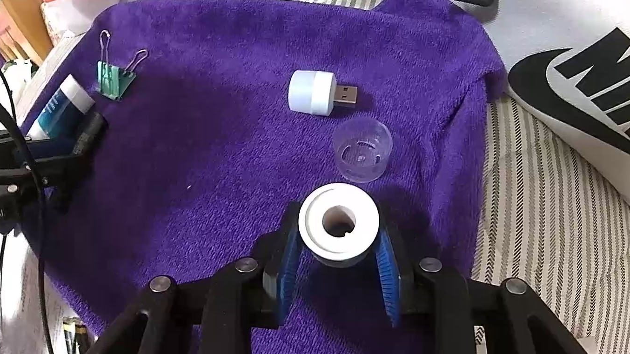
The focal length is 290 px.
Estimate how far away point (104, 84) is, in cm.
17.3
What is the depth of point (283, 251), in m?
0.082
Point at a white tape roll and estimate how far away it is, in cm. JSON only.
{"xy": [338, 219], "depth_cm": 10.6}
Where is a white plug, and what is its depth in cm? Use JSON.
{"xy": [315, 93], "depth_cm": 14.0}
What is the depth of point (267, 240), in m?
0.091
